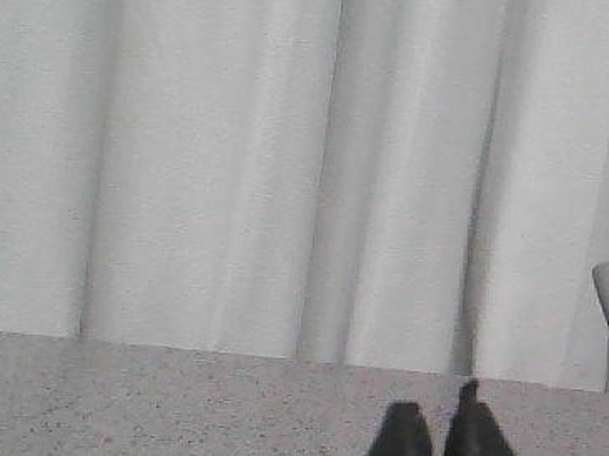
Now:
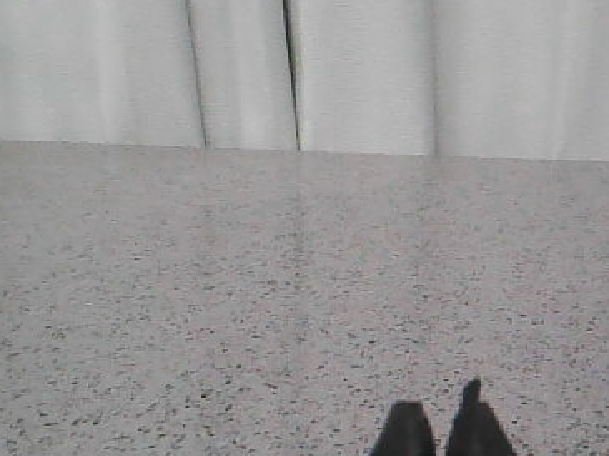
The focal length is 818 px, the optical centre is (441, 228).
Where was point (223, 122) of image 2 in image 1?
out of view
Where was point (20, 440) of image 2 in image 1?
out of view
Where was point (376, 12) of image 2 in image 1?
[29, 187]
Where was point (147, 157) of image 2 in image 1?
out of view
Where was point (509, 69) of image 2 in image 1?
[173, 257]
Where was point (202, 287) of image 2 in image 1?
out of view
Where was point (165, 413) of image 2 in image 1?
out of view
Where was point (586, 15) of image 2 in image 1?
[254, 219]
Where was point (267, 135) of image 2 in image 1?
out of view
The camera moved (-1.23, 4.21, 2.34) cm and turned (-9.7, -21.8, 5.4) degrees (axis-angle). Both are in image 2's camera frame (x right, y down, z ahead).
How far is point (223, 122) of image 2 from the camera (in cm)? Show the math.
Match in image 1: out of view, so can't triangulate
Depth by eye ≈ 62.4 cm
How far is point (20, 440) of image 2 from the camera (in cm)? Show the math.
Match in image 1: out of view, so can't triangulate
Depth by eye ≈ 28.7 cm
